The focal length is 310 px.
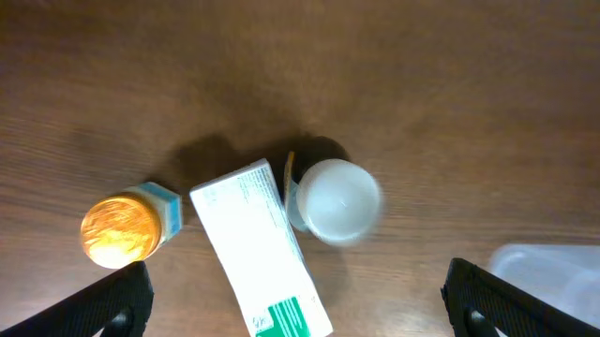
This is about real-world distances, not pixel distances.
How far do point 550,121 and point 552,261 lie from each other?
0.368ft

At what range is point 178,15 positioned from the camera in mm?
206

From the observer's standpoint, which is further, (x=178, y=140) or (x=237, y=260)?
(x=178, y=140)

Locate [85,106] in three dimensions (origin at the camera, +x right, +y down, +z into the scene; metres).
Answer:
(-0.146, -0.043, 0.204)

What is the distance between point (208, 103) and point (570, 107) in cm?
27.7

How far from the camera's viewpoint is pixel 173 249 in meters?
0.215

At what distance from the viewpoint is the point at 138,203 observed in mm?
162

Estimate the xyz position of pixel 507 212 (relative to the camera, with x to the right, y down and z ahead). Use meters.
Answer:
(0.162, 0.033, 0.236)

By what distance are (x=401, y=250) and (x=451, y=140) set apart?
0.299 ft

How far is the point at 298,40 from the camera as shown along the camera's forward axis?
0.704 ft

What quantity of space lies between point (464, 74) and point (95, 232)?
0.861 feet

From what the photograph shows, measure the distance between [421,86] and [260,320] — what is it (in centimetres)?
19.8

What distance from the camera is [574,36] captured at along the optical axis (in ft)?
0.765

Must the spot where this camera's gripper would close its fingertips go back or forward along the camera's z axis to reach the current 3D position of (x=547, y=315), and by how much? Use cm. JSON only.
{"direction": "back", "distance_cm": 3.5}

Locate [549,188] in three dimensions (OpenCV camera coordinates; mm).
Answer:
(197, 15, 238)

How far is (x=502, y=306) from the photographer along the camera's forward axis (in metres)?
0.069

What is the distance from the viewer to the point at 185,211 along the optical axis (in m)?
0.214

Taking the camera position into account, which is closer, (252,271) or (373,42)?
(252,271)

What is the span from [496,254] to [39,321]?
27.4cm

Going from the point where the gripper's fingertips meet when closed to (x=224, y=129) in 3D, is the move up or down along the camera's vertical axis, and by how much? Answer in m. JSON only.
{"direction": "up", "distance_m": 0.062}

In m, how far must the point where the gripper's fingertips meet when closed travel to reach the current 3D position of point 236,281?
0.106

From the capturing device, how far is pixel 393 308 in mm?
233

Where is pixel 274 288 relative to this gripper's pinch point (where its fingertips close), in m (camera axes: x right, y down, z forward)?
(-0.016, 0.041, 0.095)

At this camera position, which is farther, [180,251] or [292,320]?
[180,251]

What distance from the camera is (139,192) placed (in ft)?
0.565
